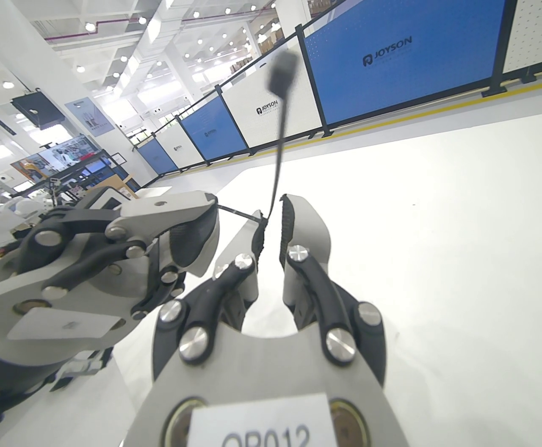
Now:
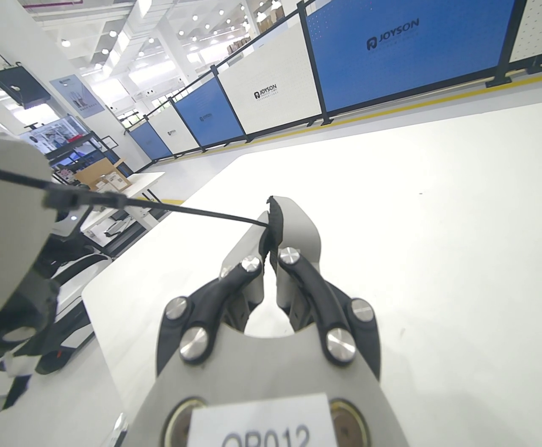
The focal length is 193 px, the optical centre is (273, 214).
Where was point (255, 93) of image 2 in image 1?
[258, 109]
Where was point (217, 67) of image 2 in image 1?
[221, 87]
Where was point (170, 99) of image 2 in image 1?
[176, 117]
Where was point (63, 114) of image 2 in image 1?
[76, 134]
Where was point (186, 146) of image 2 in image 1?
[191, 160]
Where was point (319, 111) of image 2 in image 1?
[319, 124]
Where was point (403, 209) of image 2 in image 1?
[401, 218]
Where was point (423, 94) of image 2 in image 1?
[421, 105]
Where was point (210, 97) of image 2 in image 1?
[214, 114]
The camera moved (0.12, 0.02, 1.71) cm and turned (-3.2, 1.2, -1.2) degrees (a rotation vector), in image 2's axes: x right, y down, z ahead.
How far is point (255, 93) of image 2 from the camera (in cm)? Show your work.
In image 1: (258, 109)
Lens distortion: small
With the camera's turn undone = (258, 109) rotated by (3.2, -1.2, 1.2) degrees = (256, 94)
Shift in x = 256 - 255 = 1 px, too small to triangulate
Depth by eye ≈ 244.7 cm
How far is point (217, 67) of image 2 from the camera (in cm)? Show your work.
In image 1: (221, 87)
Lens distortion: small
With the camera's turn undone = (221, 87) rotated by (3.2, -1.2, 1.2) degrees = (217, 69)
Shift in y = 69 - 67 = 2 px, too small to triangulate
Depth by eye ≈ 246.5 cm
